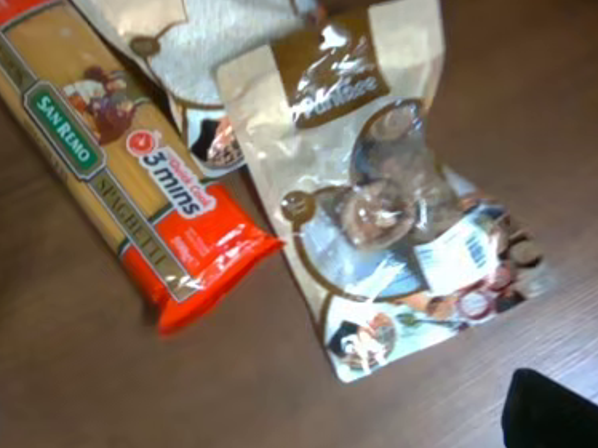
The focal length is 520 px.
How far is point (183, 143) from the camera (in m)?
0.36
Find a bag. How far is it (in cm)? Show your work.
Position in the image: (411, 258)
Edge pixels: (322, 28), (444, 337)
Size in the image = √((444 - 322)² + (337 - 28)²) = 332 px
Physical size ≈ 22.2 cm
Depth = focal length · physical size / size in the image = 520 · 22.2 / 332 = 34.8 cm
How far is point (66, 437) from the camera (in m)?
0.34
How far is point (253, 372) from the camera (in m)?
0.35
